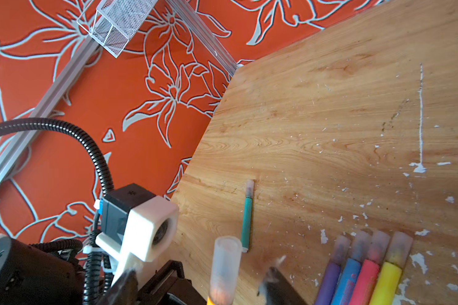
The axial distance from the jaws to the green pen at (246, 217) is 252 mm.
Relative to the gripper's fingertips, the purple pen at (327, 288) is positioned 161 mm right, 165 mm down and 101 mm forward.
Horizontally, the green pen at (246, 217) is offset from the gripper to the right.
